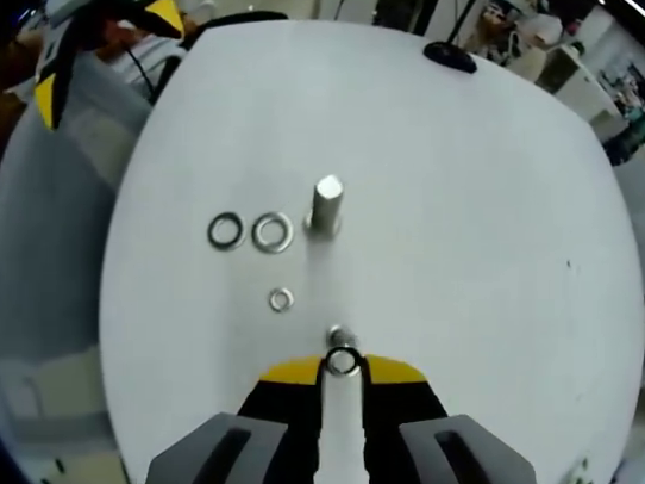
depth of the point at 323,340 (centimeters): 18.9
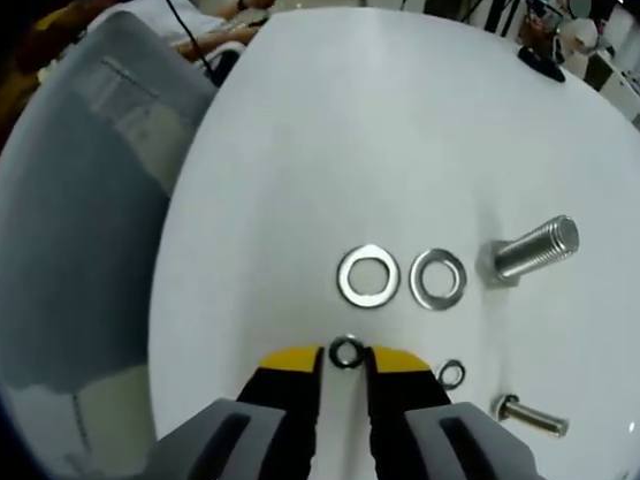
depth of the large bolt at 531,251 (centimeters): 8.3
